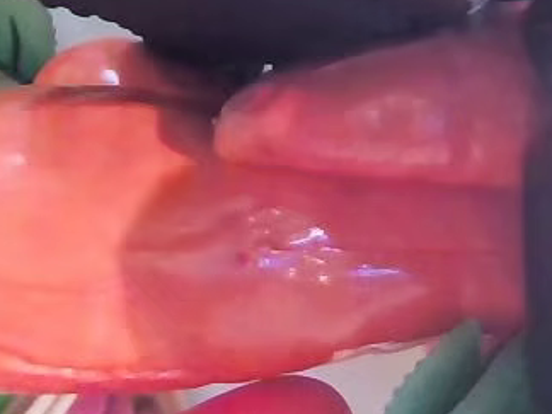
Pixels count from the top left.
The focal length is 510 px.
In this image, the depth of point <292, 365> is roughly 0.072 metres.
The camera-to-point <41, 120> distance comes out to 0.077 metres.
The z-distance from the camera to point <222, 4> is 0.061 metres.
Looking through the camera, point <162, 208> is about 0.071 metres away.
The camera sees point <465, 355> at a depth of 0.062 metres.
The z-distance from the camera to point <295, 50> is 0.070 metres.
